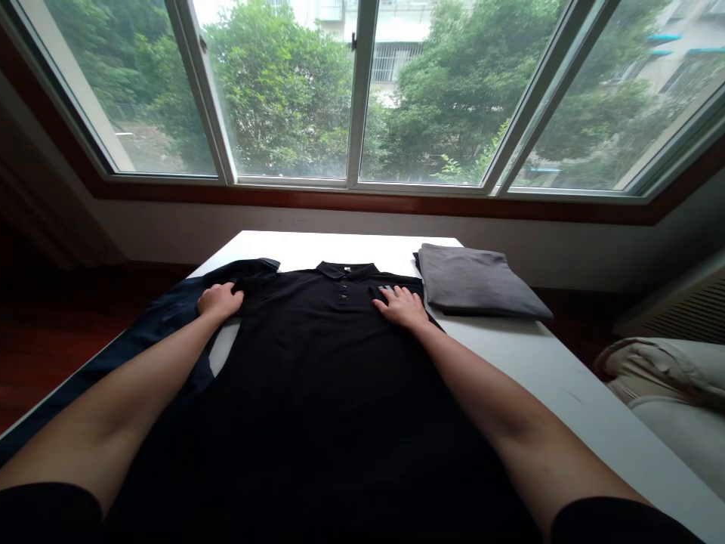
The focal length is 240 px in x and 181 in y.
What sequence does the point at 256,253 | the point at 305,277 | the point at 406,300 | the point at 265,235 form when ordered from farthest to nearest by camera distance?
the point at 265,235
the point at 256,253
the point at 305,277
the point at 406,300

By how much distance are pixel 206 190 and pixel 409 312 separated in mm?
1537

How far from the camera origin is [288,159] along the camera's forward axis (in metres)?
4.872

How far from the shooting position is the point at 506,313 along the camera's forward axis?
59.2 centimetres

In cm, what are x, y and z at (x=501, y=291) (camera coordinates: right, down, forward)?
(33.5, 6.3, 62.6)

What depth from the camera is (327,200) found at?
4.935 feet

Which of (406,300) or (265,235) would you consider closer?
(406,300)

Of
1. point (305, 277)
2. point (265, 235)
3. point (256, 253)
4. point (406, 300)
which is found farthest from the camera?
point (265, 235)

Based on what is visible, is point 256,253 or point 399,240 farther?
point 399,240

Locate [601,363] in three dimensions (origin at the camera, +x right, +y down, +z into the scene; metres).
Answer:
(1.116, 0.570, 1.268)

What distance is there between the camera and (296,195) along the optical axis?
1456mm

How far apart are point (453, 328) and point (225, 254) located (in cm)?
75.7

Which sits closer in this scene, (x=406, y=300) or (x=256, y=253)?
(x=406, y=300)

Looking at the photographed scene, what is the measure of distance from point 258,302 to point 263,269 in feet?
0.502

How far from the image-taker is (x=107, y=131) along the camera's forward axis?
1.187 m

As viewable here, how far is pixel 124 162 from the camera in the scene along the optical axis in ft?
4.439

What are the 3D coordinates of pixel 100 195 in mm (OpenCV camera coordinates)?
(-1646, -644, 1279)

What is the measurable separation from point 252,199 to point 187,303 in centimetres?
123.0

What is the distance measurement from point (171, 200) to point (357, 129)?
4.081ft

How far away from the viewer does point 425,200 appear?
1.486 metres

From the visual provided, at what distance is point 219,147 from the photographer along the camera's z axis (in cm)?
108.8

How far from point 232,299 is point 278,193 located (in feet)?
3.959

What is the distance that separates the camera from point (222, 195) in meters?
1.374
